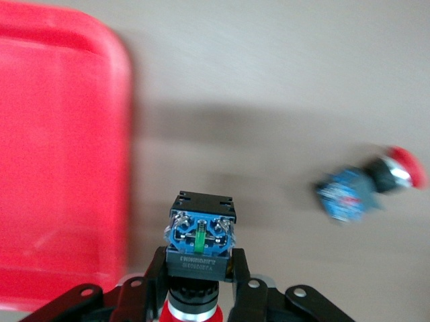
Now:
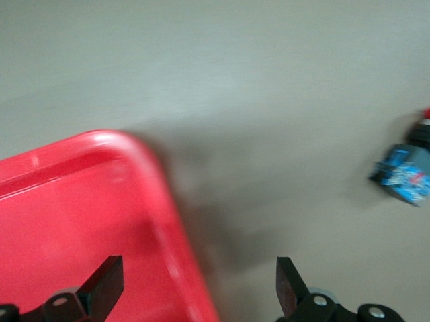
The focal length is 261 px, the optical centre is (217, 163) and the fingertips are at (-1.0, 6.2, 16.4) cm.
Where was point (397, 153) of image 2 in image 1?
[347, 174]
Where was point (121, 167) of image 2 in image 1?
[101, 67]
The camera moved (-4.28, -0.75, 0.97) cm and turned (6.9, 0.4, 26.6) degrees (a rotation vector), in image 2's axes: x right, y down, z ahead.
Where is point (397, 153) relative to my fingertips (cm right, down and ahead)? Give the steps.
Same point in image 1: (347, 174)
Lens distortion: small
With the camera's turn undone = (347, 174) rotated by (-6.9, -0.4, -26.6) degrees = (343, 145)
Shift in x = 343 - 397 = -54 px
Pixels from centre = 343 - 217 = 126 px
Depth = (focal length * move right - pixels from centre * move ahead) / shift = (261 * (-4.28) - 126 * 0.97) / (-54) = (-1117.08 - 122.22) / (-54) = -1239.3 / (-54) = 22.9 cm
Right of the camera ≈ 16.0 cm
Down from the camera ≈ -0.9 cm
From the fingertips = (right, down, depth) - fingertips = (16.0, -0.9, 22.9) - (-1.0, 6.2, 16.4) = (17.0, -7.1, 6.5) cm
Between the fingers? no
